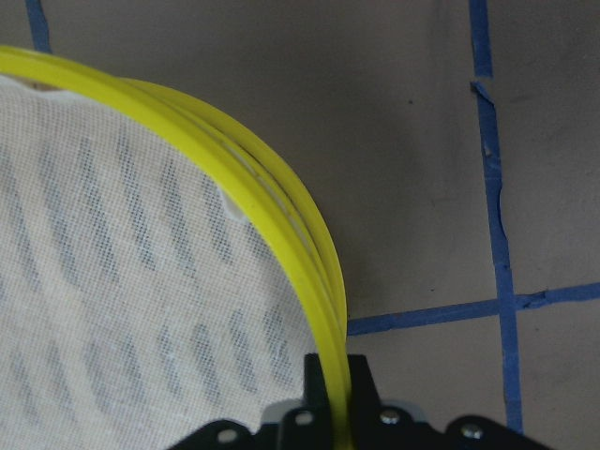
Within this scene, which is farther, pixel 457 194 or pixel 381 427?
pixel 457 194

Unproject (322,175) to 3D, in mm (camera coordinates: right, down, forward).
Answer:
(11, -28, 250)

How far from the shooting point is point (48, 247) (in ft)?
0.504

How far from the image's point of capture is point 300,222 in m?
0.130

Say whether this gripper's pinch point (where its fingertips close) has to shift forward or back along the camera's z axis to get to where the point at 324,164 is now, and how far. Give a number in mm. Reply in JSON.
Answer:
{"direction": "forward", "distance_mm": 89}

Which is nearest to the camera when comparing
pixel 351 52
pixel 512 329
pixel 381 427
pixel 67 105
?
pixel 381 427

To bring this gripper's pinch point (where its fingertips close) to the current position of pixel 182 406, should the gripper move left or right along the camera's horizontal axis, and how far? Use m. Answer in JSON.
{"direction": "left", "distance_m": 0.056}

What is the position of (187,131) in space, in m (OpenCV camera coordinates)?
(-0.027, -0.022, 0.103)

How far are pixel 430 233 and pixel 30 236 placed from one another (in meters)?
0.199

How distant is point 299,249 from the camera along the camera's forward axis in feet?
0.366

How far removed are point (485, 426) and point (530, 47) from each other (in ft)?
0.713

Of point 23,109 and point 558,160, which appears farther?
point 558,160

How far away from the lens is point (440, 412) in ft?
0.884

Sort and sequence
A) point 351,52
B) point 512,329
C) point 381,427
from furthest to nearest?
1. point 512,329
2. point 351,52
3. point 381,427

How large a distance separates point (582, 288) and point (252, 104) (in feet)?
0.731

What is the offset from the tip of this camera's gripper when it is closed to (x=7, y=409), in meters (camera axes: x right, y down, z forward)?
(-0.124, 0.013, 0.005)

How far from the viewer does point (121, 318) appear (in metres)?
0.158

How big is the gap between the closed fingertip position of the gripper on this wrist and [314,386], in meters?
0.029

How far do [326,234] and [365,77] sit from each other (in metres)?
0.093

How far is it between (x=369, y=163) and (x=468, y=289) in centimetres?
9.5

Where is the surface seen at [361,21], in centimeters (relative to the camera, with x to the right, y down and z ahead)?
(3.3, -11.2, 23.9)

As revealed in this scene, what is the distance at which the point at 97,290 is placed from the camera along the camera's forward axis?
15.6cm

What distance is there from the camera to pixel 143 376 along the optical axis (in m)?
0.160

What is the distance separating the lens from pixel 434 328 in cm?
26.2

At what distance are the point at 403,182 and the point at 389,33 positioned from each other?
83 millimetres

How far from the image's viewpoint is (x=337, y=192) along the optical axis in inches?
9.91

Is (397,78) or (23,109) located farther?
(397,78)
